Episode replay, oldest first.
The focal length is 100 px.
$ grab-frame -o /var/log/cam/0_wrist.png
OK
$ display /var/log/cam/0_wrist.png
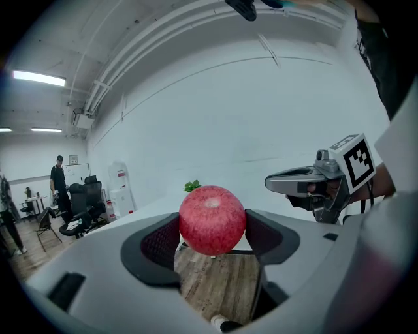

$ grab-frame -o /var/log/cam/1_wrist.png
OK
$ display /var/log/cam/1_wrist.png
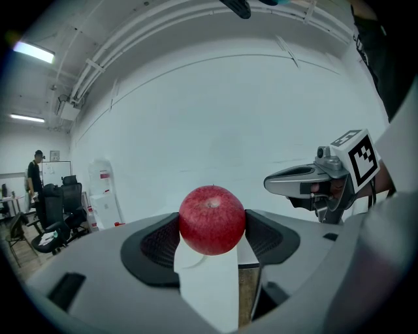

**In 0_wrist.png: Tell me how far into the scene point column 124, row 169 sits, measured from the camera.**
Point column 124, row 169 sits about 1.407m away.

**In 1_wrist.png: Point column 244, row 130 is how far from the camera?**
Close to 0.700m.

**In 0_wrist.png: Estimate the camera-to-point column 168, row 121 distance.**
Depth: 1.073m.

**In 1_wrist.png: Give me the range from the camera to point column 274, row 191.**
I'd say 0.148m.

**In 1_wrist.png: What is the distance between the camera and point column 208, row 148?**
Its depth is about 0.758m.

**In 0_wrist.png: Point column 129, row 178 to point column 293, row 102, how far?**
Looks like 2.452m.

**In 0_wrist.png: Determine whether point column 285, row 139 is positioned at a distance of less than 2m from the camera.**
Yes.

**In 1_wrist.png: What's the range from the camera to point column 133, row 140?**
Estimated at 0.910m.

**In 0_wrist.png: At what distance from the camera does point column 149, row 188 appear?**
1.260m or so.

